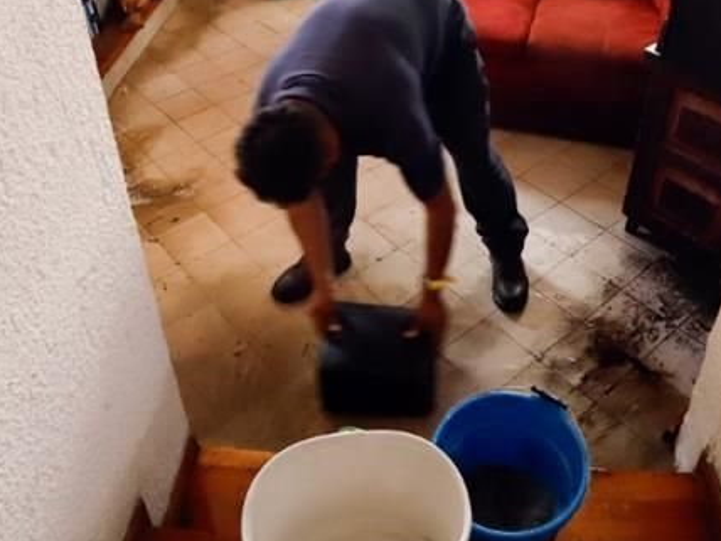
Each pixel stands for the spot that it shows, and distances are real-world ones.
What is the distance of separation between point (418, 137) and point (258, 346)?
896 millimetres

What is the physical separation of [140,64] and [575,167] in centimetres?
192

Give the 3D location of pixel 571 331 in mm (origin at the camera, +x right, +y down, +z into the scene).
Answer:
(586, 160, 2138)

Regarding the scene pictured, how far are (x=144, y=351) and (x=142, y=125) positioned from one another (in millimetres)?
1787

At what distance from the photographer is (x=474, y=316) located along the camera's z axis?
2186 mm

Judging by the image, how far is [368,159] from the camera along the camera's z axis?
2.74 meters

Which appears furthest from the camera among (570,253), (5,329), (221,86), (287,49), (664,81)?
(221,86)

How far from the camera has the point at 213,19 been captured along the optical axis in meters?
3.67

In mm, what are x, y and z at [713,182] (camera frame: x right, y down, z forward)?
(942, -234, 1990)

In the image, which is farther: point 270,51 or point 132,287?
point 270,51

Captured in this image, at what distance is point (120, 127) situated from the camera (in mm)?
2998

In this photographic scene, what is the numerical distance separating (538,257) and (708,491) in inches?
37.1

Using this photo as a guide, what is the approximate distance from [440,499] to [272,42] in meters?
2.60

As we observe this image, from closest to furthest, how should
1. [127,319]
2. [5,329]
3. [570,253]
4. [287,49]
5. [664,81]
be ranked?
[5,329] → [127,319] → [287,49] → [664,81] → [570,253]

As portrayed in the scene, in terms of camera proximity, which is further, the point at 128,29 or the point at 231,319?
the point at 128,29

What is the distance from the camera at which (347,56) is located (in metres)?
1.51

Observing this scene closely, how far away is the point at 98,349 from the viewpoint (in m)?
1.23

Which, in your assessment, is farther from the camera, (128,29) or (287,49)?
(128,29)

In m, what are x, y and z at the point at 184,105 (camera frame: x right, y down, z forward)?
(-0.70, -0.67, 3.12)

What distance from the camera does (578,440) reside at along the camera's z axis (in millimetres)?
1454

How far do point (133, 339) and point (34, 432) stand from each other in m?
0.37

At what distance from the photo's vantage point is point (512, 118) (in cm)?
284

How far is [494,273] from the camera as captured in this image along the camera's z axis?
7.41ft
